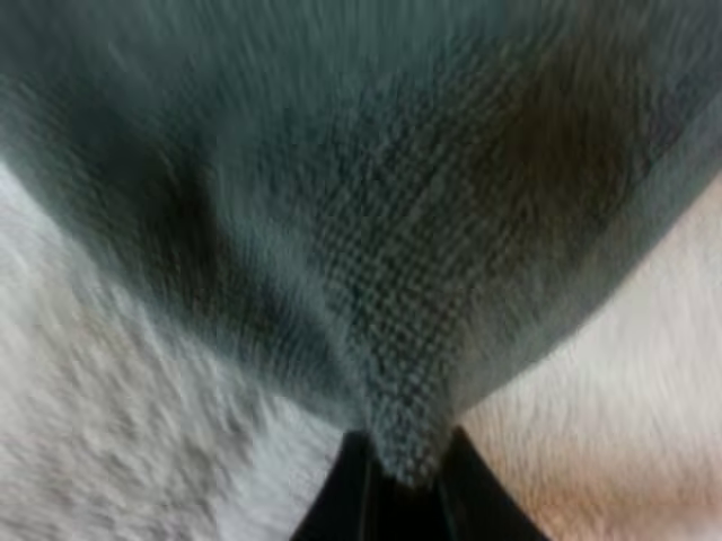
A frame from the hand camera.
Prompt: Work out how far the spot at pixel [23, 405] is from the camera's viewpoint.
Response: approximately 14.4 centimetres

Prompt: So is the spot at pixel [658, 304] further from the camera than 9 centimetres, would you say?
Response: yep

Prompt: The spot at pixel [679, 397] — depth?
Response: approximately 14.8 centimetres

